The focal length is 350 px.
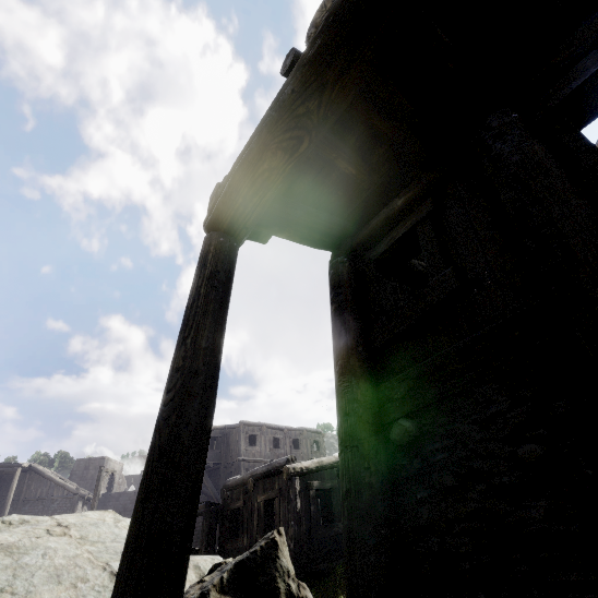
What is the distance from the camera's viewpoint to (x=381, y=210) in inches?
203

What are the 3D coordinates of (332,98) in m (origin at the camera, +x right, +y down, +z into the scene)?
(0.28, -1.67, 2.88)

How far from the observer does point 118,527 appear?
7.98m

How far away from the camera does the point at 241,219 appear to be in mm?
3824

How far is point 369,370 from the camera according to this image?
415cm

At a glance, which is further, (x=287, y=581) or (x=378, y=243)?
(x=287, y=581)

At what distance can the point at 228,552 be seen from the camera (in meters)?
12.5

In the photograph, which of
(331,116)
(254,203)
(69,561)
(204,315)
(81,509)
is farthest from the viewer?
(81,509)

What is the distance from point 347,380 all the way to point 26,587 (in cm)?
605

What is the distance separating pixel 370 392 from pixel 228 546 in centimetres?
1194

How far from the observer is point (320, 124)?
3069 mm

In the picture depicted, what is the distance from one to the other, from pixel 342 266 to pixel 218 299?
2162 millimetres

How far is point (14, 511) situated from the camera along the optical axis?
32.9 meters

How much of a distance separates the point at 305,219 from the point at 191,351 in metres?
2.54

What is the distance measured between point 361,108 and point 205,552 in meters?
15.0

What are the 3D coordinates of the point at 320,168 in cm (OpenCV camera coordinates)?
(27, -166, 442)

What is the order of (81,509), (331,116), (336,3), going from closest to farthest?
(336,3)
(331,116)
(81,509)

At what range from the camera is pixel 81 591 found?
5772 mm

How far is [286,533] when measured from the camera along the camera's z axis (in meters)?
10.4

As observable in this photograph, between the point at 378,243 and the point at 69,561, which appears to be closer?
the point at 378,243

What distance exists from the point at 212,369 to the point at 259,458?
89.8ft

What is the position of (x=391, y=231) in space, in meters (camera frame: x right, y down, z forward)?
(1.22, -0.90, 4.63)

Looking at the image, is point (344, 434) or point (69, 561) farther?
point (69, 561)
